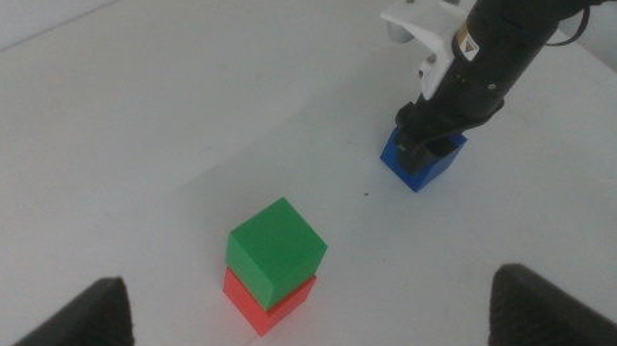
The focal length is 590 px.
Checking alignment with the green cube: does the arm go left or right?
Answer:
left
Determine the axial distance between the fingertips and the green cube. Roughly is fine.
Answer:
approximately 25 cm
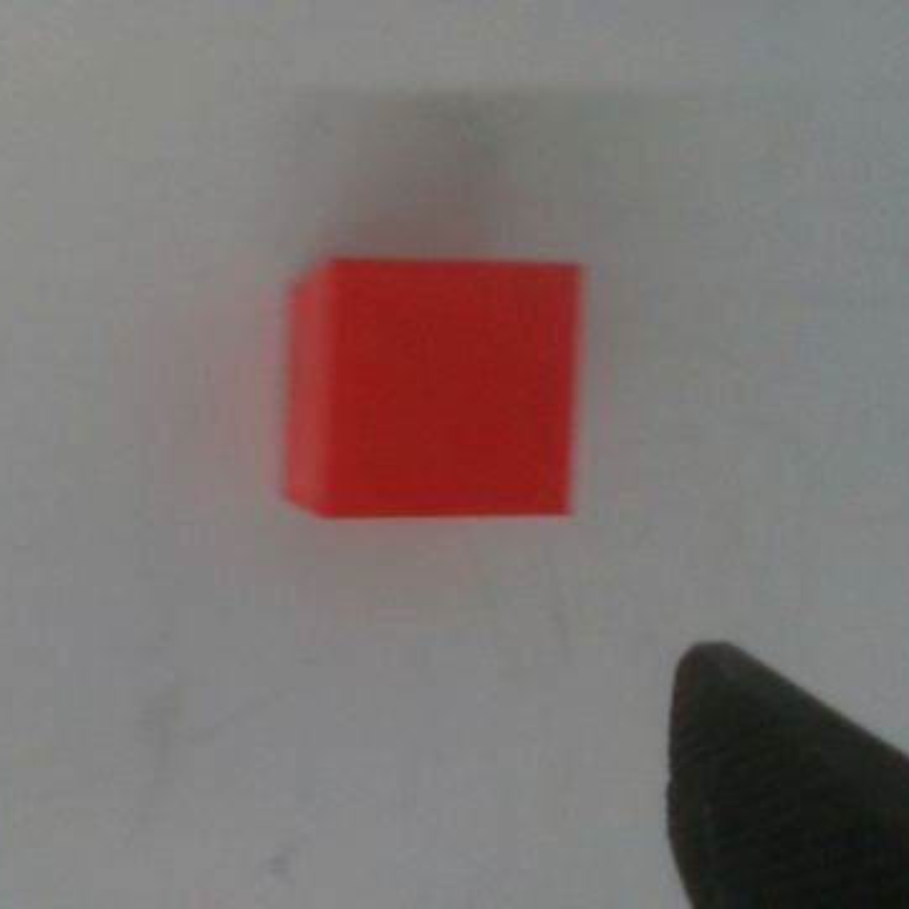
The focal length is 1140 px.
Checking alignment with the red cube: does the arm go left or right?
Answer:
right
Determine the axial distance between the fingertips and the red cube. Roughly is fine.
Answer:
approximately 12 cm
